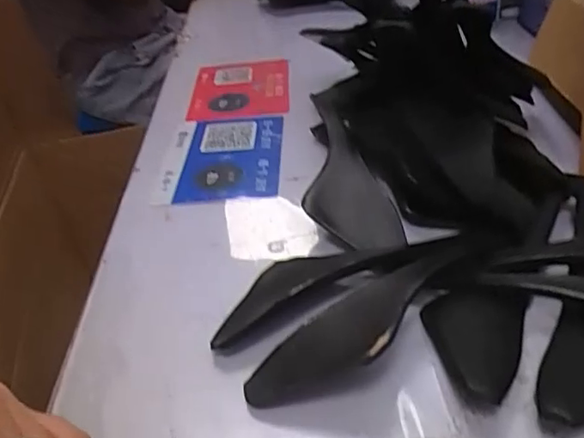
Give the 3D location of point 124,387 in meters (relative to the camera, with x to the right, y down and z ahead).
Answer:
(-0.109, 0.110, 0.372)

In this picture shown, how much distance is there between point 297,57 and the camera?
1.07 m

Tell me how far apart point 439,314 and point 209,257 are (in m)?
0.19

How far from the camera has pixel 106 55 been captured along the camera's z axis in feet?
4.27

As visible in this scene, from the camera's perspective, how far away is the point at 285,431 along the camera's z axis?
333 millimetres

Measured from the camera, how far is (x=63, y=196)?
1.26 m

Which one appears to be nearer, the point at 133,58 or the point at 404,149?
the point at 404,149

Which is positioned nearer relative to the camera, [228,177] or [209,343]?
[209,343]

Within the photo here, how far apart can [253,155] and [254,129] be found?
5.4 centimetres

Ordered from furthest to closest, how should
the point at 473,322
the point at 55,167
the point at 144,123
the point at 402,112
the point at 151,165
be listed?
the point at 144,123
the point at 55,167
the point at 151,165
the point at 402,112
the point at 473,322

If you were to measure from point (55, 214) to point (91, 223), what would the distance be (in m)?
0.09

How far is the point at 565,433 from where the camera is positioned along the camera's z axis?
312mm

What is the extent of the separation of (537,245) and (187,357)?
0.25 m

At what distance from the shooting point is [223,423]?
0.34m

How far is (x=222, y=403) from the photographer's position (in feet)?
1.14

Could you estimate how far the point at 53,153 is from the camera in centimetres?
123.1

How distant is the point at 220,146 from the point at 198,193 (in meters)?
0.09

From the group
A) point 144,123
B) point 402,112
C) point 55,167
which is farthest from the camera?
point 144,123

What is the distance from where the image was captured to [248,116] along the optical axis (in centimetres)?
65.3

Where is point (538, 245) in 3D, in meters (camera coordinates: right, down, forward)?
(0.173, 0.018, 0.401)

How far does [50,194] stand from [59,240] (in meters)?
0.11

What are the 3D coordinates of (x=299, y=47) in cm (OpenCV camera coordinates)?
(1.3, -31.3, 104.5)

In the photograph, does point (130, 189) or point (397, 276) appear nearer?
point (397, 276)
